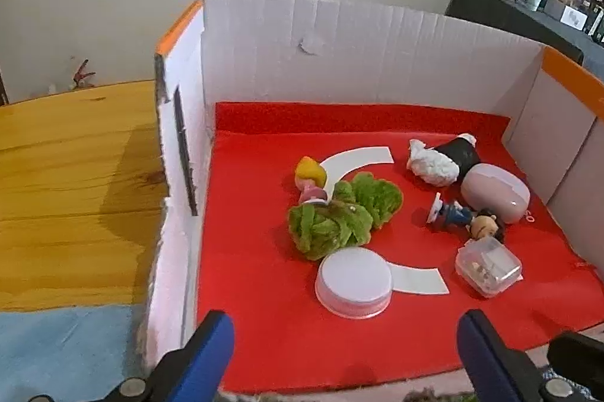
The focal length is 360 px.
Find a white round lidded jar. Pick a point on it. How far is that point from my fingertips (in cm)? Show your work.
Where the fingertips would meet: pixel (345, 314), depth ≈ 13.1 cm
White round lidded jar: pixel (355, 284), depth ≈ 17.6 cm
Ahead = object depth − fingertip depth = 17.6 − 13.1 = 4.5 cm
Right of the fingertips ≈ 0.5 cm
Down from the fingertips ≈ -0.3 cm
Straight-line distance = √(ahead² + right² + down²) = √(4.5² + 0.5² + (-0.3)²) = 4.5 cm
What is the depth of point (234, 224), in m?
0.209
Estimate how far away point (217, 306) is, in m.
0.169
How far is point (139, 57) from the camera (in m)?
1.066
